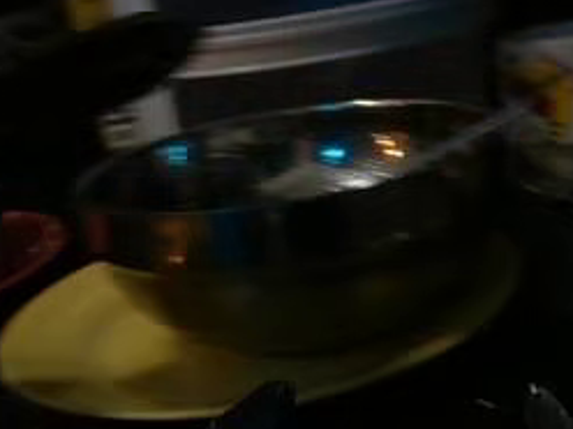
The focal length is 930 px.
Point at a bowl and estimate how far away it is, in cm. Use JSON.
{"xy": [276, 231], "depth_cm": 29.6}
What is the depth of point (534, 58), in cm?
49.7
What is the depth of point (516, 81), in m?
0.51
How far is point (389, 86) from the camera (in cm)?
49.5
